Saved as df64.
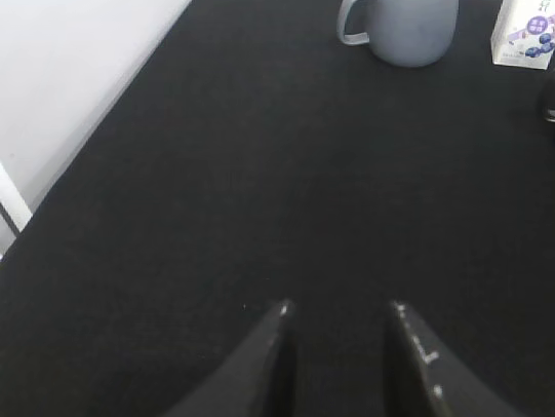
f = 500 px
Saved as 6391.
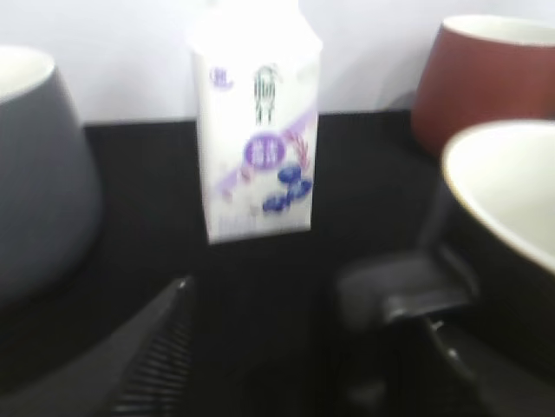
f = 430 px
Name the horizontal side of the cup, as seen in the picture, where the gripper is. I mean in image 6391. right
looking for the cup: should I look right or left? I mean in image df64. right
